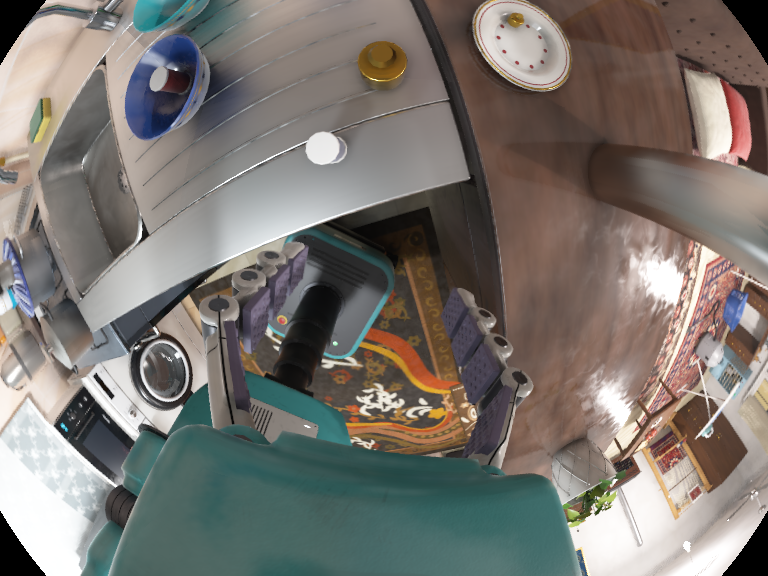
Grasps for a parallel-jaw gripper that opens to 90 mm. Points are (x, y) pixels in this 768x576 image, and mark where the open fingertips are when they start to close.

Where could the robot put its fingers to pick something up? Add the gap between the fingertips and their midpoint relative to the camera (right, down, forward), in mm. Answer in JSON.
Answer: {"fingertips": [[349, 72], [415, 69]], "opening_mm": 65, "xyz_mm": [-1, -211, 199]}

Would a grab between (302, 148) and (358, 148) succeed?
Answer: Yes

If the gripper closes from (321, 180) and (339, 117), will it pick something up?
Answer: Yes

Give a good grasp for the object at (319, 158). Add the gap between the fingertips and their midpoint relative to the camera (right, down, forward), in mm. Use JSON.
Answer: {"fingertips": [[325, 174], [335, 124]], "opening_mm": 50, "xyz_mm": [-52, -133, 229]}

